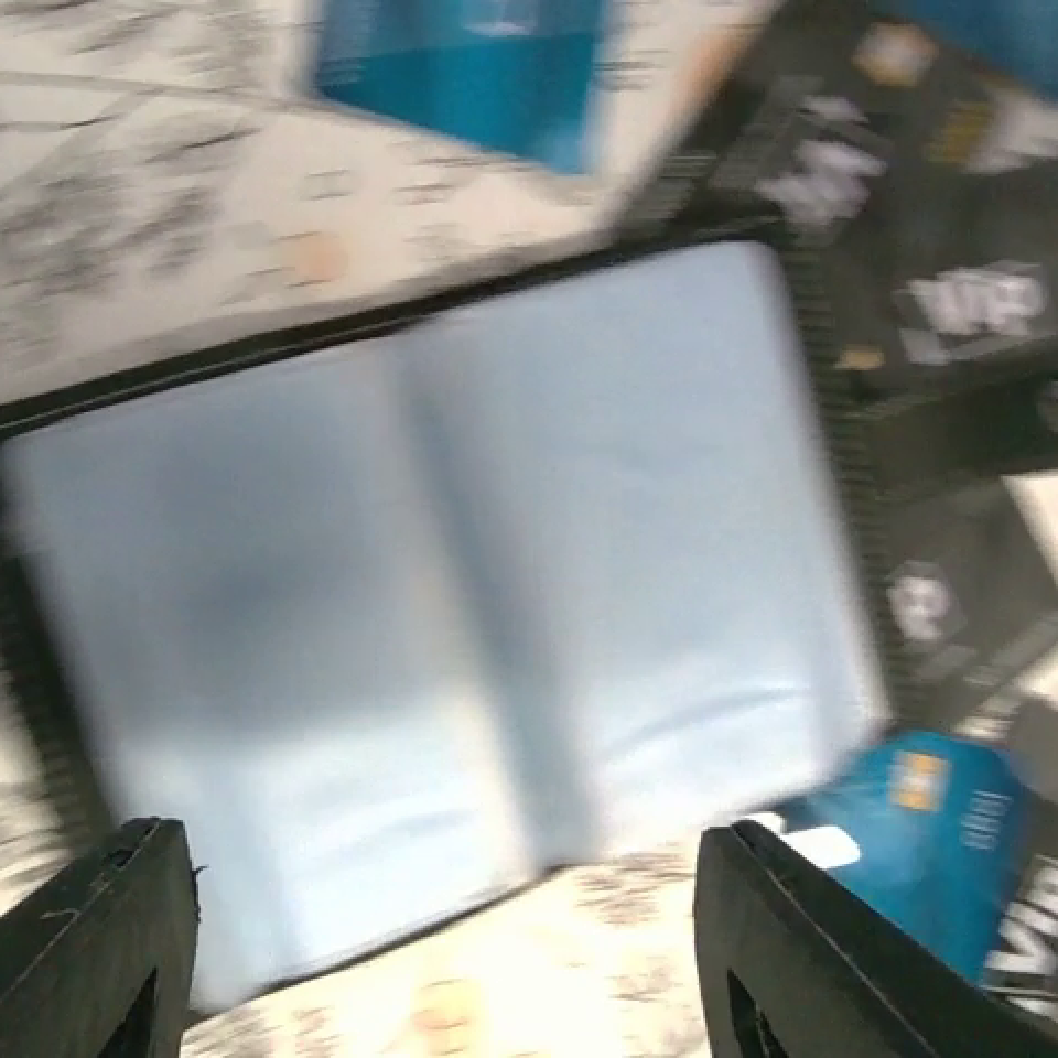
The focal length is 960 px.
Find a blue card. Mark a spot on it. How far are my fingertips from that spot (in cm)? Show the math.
Where the fingertips would meet: at (450, 871), depth ≈ 9.5 cm
Blue card: at (470, 67), depth ≈ 16.8 cm
Forward = object depth − fingertip depth = 16.8 − 9.5 = 7.3 cm
Right of the fingertips ≈ 0.5 cm
Down from the fingertips ≈ -11.6 cm
Straight-line distance = √(forward² + right² + down²) = √(7.3² + 0.5² + (-11.6)²) = 13.7 cm
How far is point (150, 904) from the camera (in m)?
0.087
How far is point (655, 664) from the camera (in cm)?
16.3
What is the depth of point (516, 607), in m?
0.159
